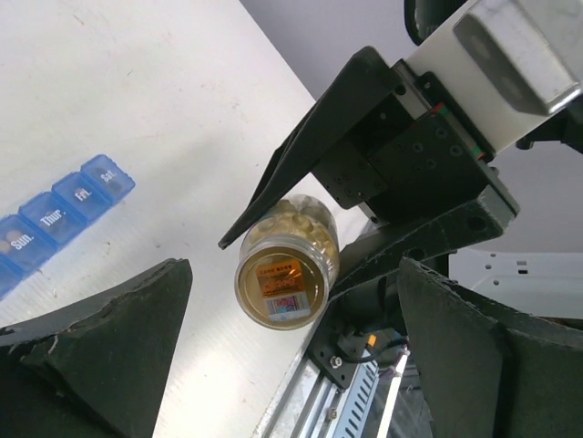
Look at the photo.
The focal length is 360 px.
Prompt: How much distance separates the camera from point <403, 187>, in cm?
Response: 18.8 centimetres, roughly.

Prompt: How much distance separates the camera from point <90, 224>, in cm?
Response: 29.2 centimetres, roughly.

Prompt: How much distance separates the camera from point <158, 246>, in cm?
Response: 33.2 centimetres, roughly.

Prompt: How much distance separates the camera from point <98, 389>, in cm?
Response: 8.2 centimetres, roughly.

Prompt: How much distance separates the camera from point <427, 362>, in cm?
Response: 11.4 centimetres, roughly.

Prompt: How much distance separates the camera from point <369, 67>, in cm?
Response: 14.4 centimetres, roughly.

